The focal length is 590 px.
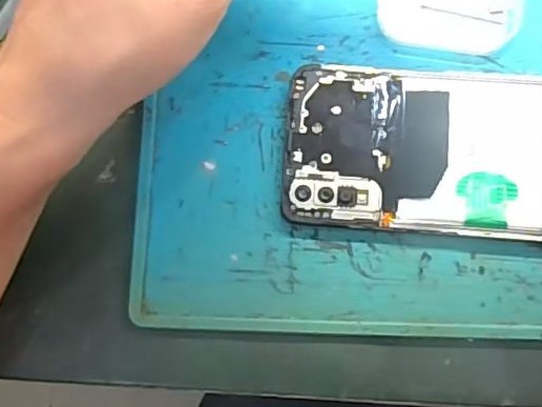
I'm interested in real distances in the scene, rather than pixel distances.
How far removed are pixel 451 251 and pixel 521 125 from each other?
6.2 cm

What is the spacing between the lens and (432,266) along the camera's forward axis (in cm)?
25.1

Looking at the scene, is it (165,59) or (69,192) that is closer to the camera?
(165,59)

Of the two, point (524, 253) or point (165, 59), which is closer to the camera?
point (165, 59)

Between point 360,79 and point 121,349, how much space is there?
0.16m

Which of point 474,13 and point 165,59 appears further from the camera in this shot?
point 474,13

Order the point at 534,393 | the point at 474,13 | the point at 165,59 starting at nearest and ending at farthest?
1. the point at 165,59
2. the point at 534,393
3. the point at 474,13

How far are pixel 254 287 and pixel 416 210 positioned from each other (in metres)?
0.08

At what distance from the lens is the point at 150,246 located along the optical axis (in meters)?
0.26

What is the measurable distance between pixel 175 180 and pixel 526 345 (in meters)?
0.17

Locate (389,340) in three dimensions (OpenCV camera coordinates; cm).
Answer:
(5.1, 5.8, 24.9)

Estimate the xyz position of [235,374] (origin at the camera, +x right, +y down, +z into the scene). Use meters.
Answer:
(-0.015, 0.073, 0.251)

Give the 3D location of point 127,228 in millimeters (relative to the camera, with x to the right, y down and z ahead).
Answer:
(-64, 11, 267)

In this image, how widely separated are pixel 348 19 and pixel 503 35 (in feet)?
0.23

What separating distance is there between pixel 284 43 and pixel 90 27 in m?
0.11

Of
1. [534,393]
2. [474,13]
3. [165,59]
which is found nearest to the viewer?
[165,59]

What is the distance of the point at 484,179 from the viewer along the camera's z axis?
0.25 meters

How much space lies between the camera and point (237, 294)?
0.844 feet

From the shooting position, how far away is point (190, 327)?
256 mm

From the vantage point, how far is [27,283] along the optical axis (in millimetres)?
265

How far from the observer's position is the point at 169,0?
0.18 metres

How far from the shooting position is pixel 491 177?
0.25 metres

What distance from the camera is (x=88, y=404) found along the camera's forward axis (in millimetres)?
1018
